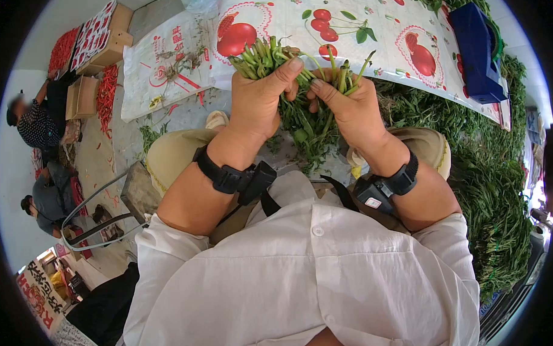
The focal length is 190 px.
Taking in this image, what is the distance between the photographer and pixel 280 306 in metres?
0.13

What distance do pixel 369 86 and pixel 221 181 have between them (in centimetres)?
21.2

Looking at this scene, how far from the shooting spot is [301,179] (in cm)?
39.1

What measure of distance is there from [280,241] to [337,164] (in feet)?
2.02

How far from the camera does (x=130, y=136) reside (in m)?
0.77

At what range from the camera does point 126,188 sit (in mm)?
798

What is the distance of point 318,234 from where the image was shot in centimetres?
18.4

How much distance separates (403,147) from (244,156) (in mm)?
204

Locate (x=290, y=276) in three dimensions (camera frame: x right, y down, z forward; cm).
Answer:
(1.4, 10.0, 15.8)

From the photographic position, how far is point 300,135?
255 millimetres

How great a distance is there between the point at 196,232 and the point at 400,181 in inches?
11.67

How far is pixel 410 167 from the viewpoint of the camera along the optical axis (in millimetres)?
193

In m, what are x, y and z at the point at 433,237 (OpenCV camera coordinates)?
(0.221, 0.092, 0.178)

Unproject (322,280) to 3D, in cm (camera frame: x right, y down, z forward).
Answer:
(4.4, 10.3, 15.3)

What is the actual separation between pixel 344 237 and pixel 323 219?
3.6 cm

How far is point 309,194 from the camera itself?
13.43 inches

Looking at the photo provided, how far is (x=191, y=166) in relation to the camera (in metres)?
0.23
